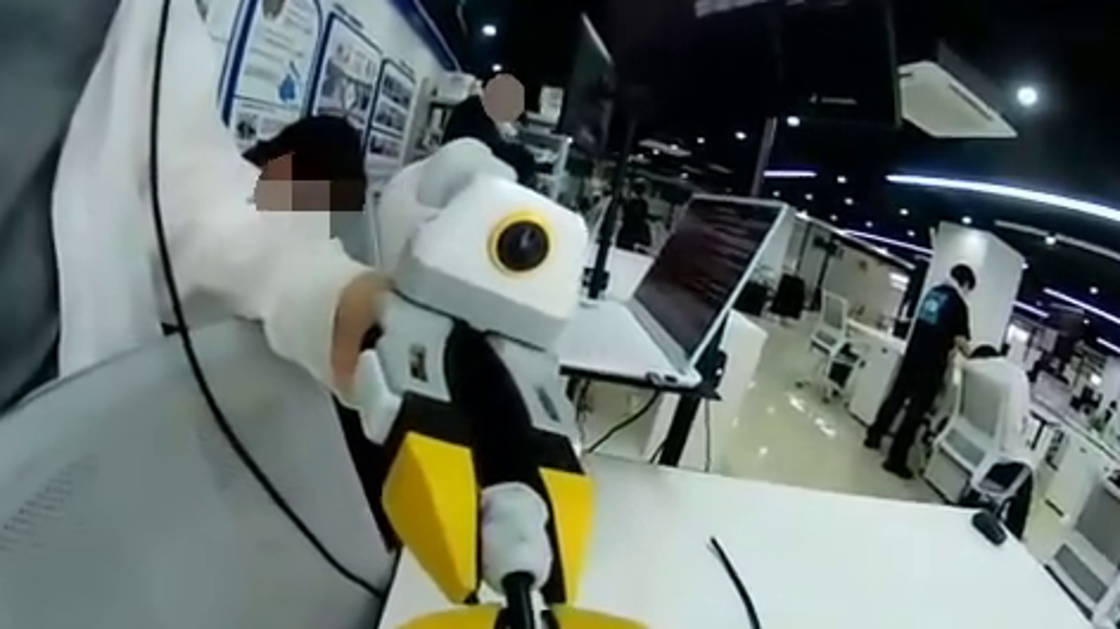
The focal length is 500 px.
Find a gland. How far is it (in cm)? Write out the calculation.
Position in the image: (513, 528)
Opposite edges: (480, 538), (549, 538)
Apparent span = 549 − 480 = 69 px
True span ≈ 1.8 cm
Depth = focal length × true span / apparent span = 500 × 1.8 / 69 = 13.0 cm
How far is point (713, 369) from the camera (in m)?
0.739
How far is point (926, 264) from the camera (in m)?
4.288
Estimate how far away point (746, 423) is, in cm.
298.9
